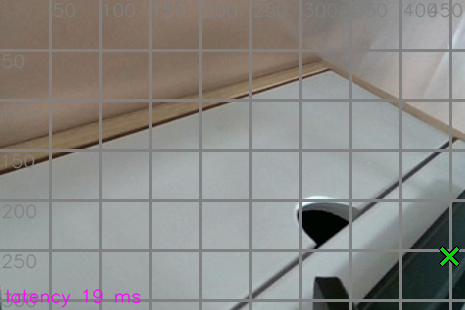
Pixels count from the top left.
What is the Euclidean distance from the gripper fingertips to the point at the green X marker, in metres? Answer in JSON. {"value_m": 0.127}
